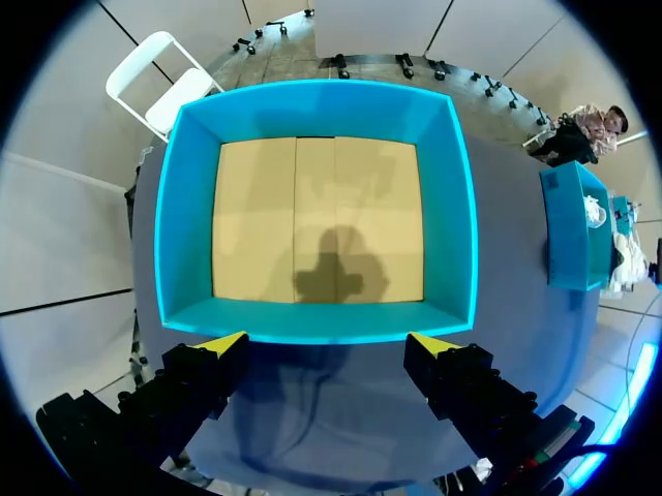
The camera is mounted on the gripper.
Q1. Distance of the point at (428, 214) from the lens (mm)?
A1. 316 mm

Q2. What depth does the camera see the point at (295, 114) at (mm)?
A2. 268 mm

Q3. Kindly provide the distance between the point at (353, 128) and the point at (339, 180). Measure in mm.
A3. 90 mm

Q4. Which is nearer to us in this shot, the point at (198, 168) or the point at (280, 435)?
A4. The point at (198, 168)

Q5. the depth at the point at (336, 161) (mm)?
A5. 337 mm

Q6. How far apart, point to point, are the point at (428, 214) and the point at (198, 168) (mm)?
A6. 367 mm

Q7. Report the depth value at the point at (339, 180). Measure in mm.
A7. 338 mm

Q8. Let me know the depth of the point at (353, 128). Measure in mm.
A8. 309 mm

